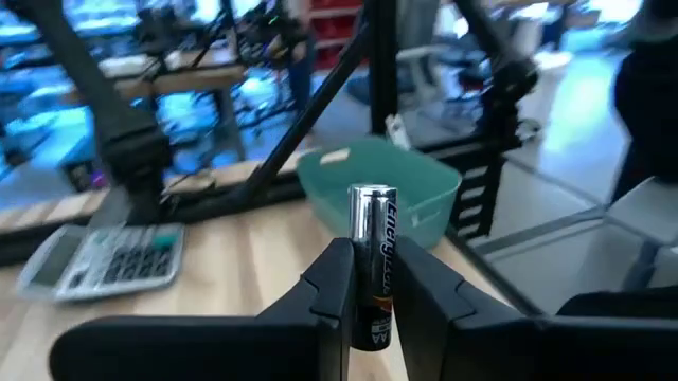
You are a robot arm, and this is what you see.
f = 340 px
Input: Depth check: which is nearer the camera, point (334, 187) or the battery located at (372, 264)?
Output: battery located at (372, 264)
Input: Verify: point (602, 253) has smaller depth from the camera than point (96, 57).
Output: nope
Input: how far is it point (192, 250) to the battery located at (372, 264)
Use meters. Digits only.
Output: 0.409
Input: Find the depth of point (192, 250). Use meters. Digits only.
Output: 0.446
